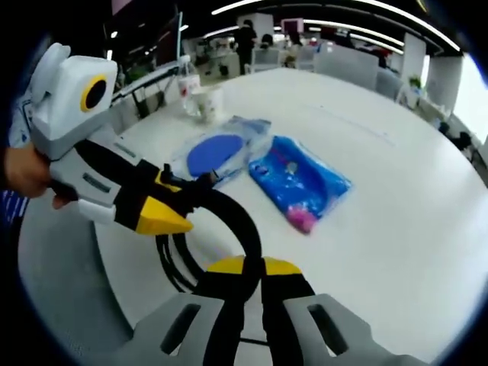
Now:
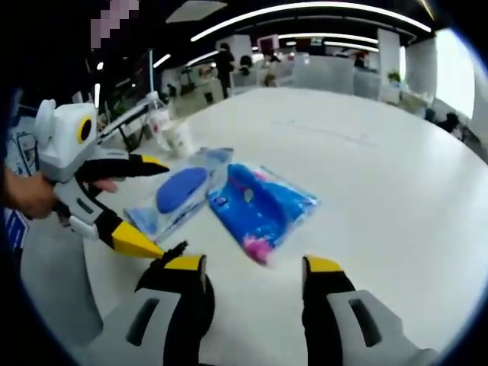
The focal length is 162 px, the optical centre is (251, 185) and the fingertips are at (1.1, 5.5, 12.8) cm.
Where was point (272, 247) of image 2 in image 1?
[316, 218]
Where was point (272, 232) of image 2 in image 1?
[315, 205]
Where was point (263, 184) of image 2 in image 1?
[308, 159]
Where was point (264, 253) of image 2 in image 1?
[309, 222]
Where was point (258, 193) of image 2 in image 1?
[303, 167]
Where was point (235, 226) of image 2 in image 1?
[279, 195]
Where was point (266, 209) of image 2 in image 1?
[310, 183]
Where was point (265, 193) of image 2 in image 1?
[312, 168]
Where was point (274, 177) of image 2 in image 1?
[313, 155]
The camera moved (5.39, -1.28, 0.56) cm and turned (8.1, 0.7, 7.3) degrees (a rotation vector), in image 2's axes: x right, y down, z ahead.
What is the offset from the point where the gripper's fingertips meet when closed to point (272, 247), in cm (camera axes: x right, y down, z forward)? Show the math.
Match in image 1: (316, 218)
Lens distortion: too large to triangulate
Depth ≈ 15.1 cm
Right of the camera ≈ 2.1 cm
Down from the camera ≈ 6.1 cm
From the fingertips = (right, down, depth) - fingertips = (2.1, 6.1, 15.1) - (1.1, 5.5, 12.8) = (1.0, 0.6, 2.3) cm
If I closed now, would that point be between the fingertips? no
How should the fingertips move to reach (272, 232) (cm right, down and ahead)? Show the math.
Match in image 1: (315, 205)
Lens distortion: too large to triangulate
Depth ≈ 16.9 cm
Right of the camera = (x - centre x) × depth / focal length = (272 - 251) × 16.9 / 162 = 2.2 cm
Down from the camera = (y - centre y) × depth / focal length = (232 - 185) × 16.9 / 162 = 4.9 cm
From the fingertips = (right, down, depth) - fingertips = (2.2, 4.9, 16.9) - (1.1, 5.5, 12.8) = (1.1, -0.6, 4.1) cm
If I closed now, would that point be between the fingertips? no
